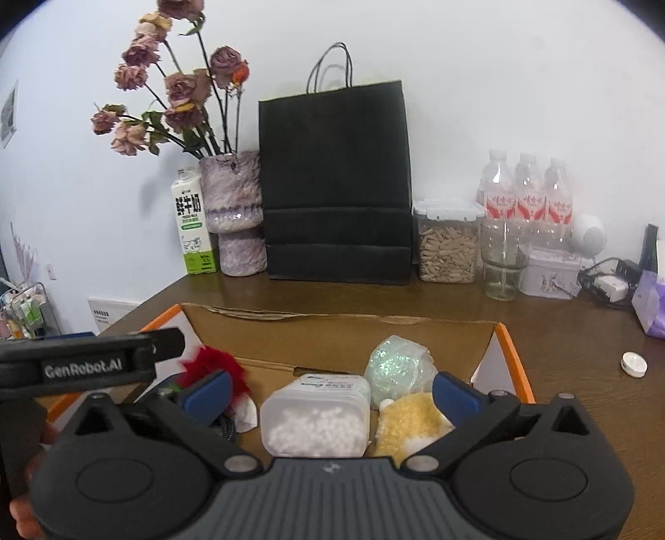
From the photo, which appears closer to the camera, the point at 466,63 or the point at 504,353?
the point at 504,353

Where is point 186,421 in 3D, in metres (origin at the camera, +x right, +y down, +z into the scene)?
(-0.038, 0.031, 0.069)

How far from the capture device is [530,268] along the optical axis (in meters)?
0.41

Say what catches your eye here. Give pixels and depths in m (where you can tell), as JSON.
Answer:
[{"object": "glass jar", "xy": [503, 258]}, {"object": "black paper bag", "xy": [336, 187], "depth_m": 0.461}, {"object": "milk carton", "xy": [191, 224], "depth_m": 0.578}, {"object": "tin", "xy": [548, 273], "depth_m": 0.397}, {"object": "white cap", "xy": [634, 364]}]

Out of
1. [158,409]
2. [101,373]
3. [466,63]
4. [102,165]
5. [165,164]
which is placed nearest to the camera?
[158,409]

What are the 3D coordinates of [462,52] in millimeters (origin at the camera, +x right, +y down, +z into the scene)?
(230, -439, 381)

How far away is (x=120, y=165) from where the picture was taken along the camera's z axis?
679 millimetres

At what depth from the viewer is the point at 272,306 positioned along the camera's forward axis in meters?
0.46

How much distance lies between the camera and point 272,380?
0.30 meters

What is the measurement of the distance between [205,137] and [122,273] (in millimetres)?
645

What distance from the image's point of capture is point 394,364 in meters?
0.22

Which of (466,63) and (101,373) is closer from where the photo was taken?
(101,373)

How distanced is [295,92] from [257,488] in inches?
24.69

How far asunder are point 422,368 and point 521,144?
47.6cm

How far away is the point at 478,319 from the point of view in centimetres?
37.7

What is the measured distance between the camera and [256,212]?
0.53 meters

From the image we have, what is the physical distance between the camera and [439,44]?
38.6cm

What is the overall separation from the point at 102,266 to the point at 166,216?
0.43 meters
